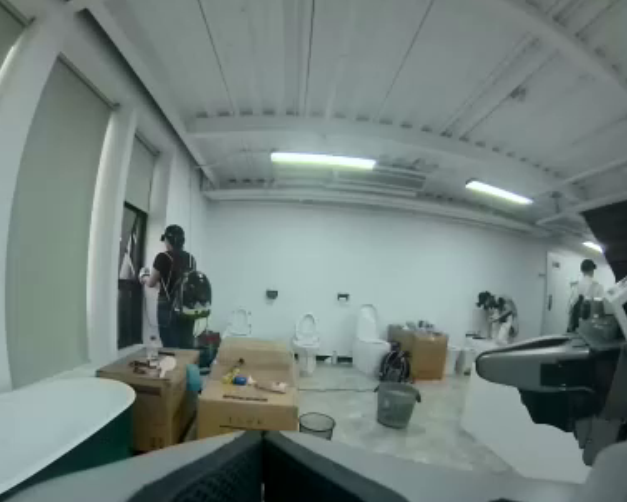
How much extra depth does pixel (x=423, y=251) have over pixel (x=192, y=143)? No need to be exact.

around 6 ft

What's the distance from my viewpoint to pixel (x=168, y=409)? No need to be exact.

around 3 ft

Please identify which of pixel (x=446, y=201) and pixel (x=363, y=155) is nearest the camera.

pixel (x=363, y=155)

At what distance from the camera does pixel (x=107, y=276) appear? No need to be exact.

around 5 ft

What distance separates pixel (x=423, y=251) from pixel (x=363, y=155)? No need to be exact.

around 7 ft

Estimate, in the real 3D scene, the distance from pixel (x=168, y=409) to pixel (x=340, y=251). No need to be exact.

around 11 ft

Estimate how far pixel (x=192, y=143) lies from pixel (x=107, y=276) in the physical scene. No need to be exact.

around 6 ft

